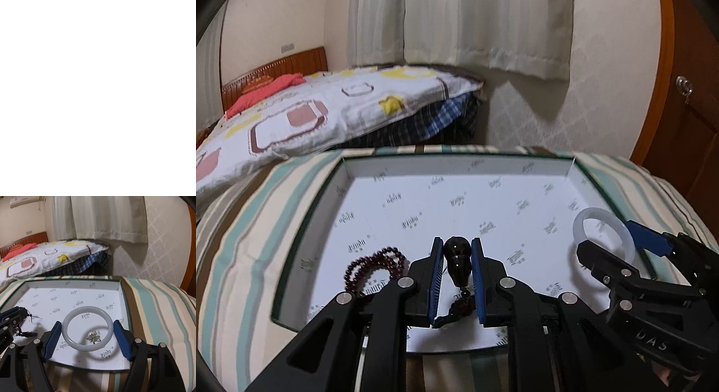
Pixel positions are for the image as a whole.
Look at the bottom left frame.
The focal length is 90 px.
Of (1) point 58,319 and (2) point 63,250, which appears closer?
(1) point 58,319

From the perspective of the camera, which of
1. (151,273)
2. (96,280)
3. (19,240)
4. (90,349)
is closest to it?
(90,349)

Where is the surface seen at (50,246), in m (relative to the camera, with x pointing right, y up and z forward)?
(-0.528, 0.564, 0.871)

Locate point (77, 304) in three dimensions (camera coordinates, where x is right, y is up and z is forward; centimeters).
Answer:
(-4.8, -2.6, 21.7)

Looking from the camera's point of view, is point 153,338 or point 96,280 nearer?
point 153,338

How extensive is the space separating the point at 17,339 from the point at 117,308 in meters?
0.24

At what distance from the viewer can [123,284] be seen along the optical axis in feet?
0.96

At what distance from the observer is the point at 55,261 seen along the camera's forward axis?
581 millimetres

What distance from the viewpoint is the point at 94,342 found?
0.14 metres

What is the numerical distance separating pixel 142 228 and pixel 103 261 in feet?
1.72

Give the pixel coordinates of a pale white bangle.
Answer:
(87,330)

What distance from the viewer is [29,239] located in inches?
62.69

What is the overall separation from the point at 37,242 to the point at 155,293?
8.979ft

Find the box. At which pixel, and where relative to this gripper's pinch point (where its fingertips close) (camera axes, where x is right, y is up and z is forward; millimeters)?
(74, 285), offset (-52, 70, 135)

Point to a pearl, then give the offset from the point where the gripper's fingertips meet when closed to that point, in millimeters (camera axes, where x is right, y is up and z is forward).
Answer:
(93, 337), offset (8, -32, 25)

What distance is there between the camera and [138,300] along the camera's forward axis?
0.23m

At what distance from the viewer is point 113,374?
0.324 feet

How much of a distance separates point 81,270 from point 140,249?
0.52 metres

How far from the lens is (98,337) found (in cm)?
15.1

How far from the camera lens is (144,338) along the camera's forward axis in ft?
0.48
